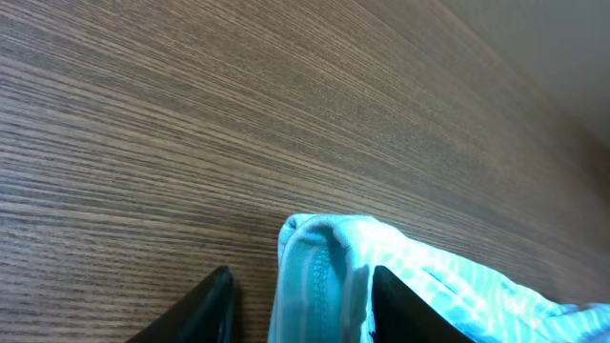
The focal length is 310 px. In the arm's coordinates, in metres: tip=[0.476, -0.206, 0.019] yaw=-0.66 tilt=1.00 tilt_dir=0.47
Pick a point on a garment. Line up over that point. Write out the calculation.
Garment: at (327, 320)
Going straight down, the gripper lands at: (290, 283)
Error right in the image ≈ 0.013 m
Error up in the image ≈ -0.012 m
Image right, in the arm's axes = (cos(yaw), sin(yaw)) = (cos(-0.66), sin(-0.66)) = (0.790, -0.613)
Image up, in the arm's axes = (-sin(yaw), cos(yaw)) = (0.613, 0.790)
Move = error right · image right + error up · image up = 0.013 · (0.790, -0.613) + (-0.012) · (0.613, 0.790) = (0.003, -0.017) m
Target = tip + move = (0.476, -0.206) + (0.003, -0.017) = (0.479, -0.223) m
Length of the move = √(0.003² + (-0.017)²) = 0.017 m
Lined up already (within 0.02 m)? 0.017 < 0.02, so yes
